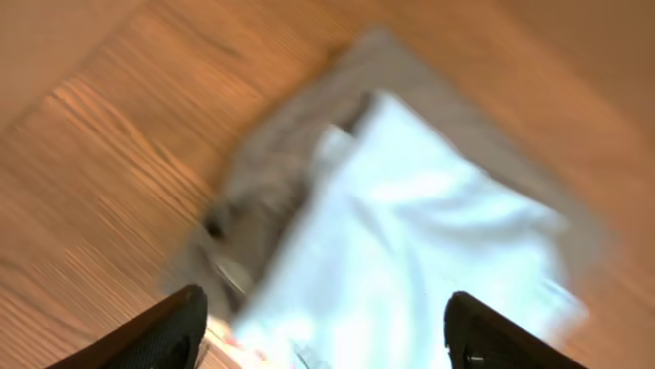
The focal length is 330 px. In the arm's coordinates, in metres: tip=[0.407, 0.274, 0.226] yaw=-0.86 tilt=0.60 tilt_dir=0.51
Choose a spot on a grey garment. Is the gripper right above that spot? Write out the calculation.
Grey garment: at (221, 262)
Where the gripper would land: (301, 260)
Error right in the image ≈ -0.058 m
Error up in the image ≈ -0.004 m
Image right, in the arm's axes = (cos(yaw), sin(yaw)) = (cos(-0.86), sin(-0.86)) = (0.652, -0.758)
Image up, in the arm's axes = (-sin(yaw), cos(yaw)) = (0.758, 0.652)
Move = error right * image right + error up * image up = -0.058 * (0.652, -0.758) + (-0.004) * (0.758, 0.652) = (-0.041, 0.041) m
Target = tip + move = (0.407, 0.274) + (-0.041, 0.041) = (0.366, 0.315) m
Distance to move = sqrt((-0.041)^2 + 0.041^2) = 0.058 m
Lined up (within 0.02 m)? 0.058 >= 0.02, so no
